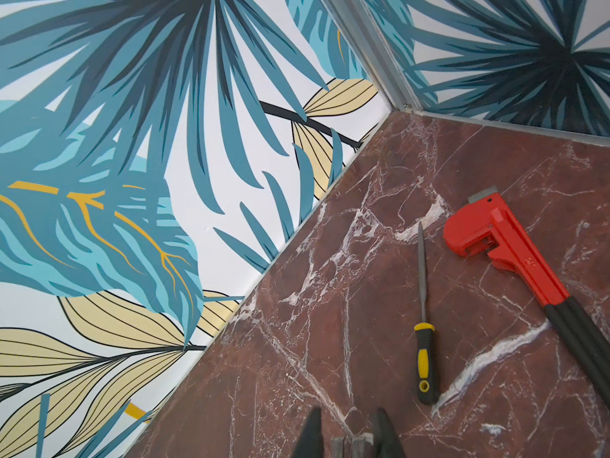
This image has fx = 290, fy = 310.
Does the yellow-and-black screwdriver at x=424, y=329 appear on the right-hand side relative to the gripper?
yes
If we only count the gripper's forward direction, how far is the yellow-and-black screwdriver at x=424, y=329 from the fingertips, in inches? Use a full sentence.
Counting only the direction the gripper points, the yellow-and-black screwdriver at x=424, y=329 is ahead of the jaw tips by 5.6 inches.
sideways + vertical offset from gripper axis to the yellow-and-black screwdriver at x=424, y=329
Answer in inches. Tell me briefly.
You'd move 2.7 inches right and 3.2 inches down.
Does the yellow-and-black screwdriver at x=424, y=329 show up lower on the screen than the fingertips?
No.
